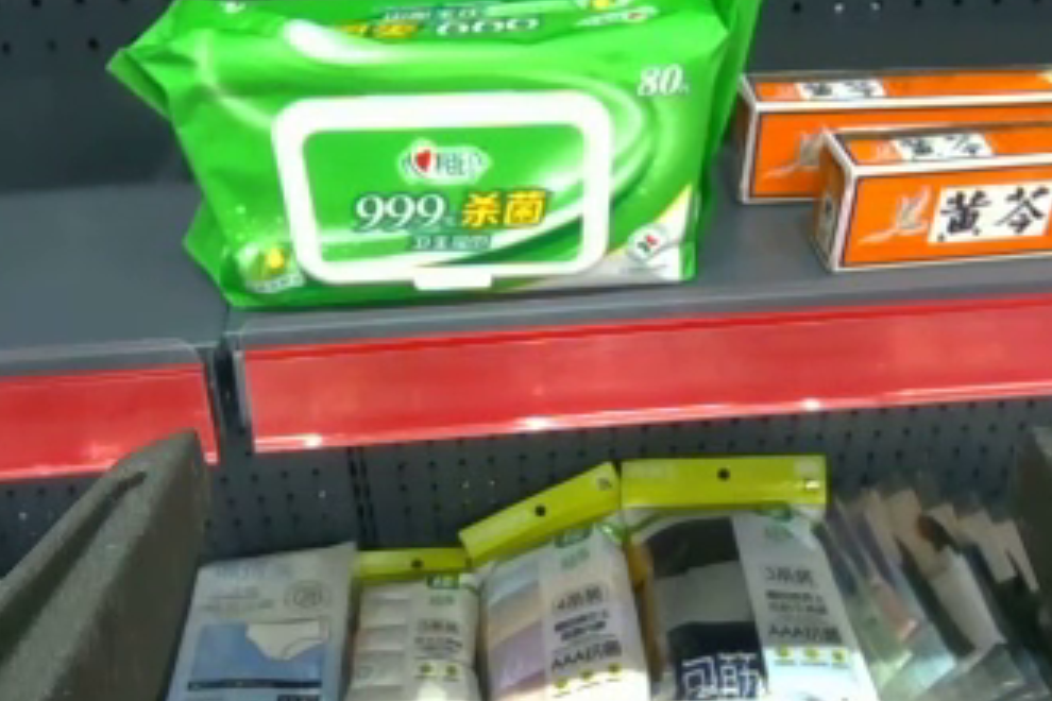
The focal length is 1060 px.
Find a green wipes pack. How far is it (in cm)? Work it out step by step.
Pixel: (431, 138)
Edges: (185, 156), (720, 121)
Apparent span = √((720 − 185)² + (156 − 121)²) = 536 px
Physical span ≈ 18.3 cm
Depth = focal length × physical span ÷ apparent span = 1060 × 18.3 ÷ 536 = 36.2 cm
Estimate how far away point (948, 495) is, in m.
0.864
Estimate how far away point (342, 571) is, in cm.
80.3
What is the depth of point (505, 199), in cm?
36.7
